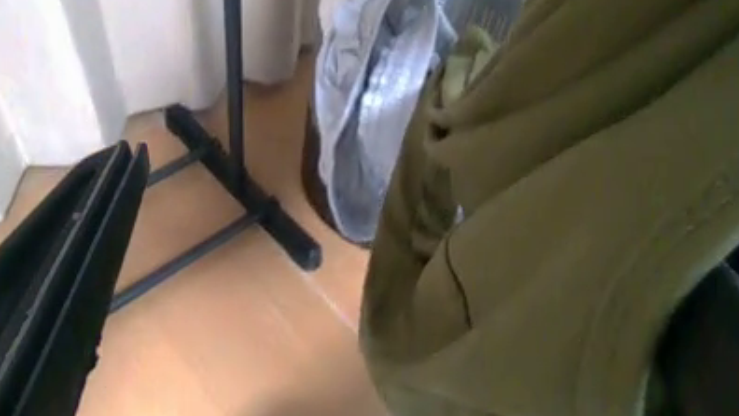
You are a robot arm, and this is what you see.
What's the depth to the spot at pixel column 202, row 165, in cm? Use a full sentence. Looking through the camera, the spot at pixel column 202, row 165 is about 104.8 centimetres away.
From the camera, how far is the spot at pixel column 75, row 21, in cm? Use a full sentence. The spot at pixel column 75, row 21 is at a depth of 78.4 centimetres.
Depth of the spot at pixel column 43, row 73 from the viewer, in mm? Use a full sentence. Along the camera's viewing axis, the spot at pixel column 43, row 73 is 809 millimetres out.
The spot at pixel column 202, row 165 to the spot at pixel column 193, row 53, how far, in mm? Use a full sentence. Measured in 3D, the distance from the spot at pixel column 202, row 165 to the spot at pixel column 193, row 53 is 193 millimetres.
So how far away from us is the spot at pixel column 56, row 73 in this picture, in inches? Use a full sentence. The spot at pixel column 56, row 73 has a depth from the camera of 32.1 inches.
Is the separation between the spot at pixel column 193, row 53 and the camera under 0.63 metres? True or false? false
